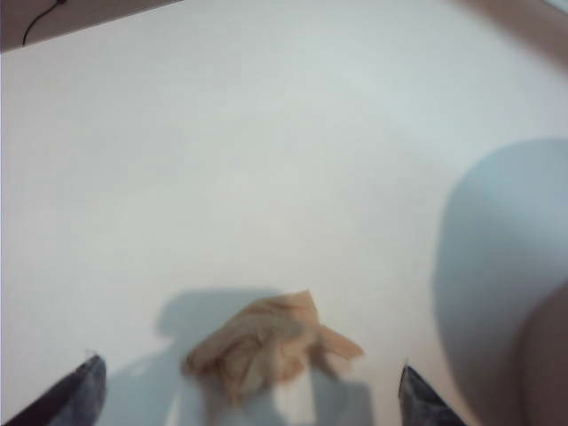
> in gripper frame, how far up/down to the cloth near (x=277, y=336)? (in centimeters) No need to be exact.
Shift 9 cm down.
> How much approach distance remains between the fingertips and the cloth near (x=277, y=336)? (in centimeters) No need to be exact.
That'd be 9 cm.
